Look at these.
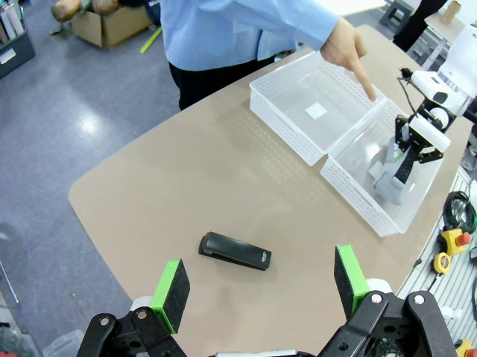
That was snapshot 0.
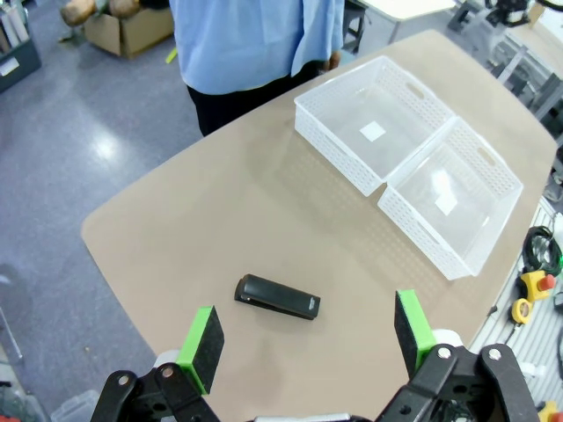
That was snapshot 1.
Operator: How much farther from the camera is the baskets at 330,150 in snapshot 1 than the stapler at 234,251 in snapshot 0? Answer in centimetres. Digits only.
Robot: 13.5
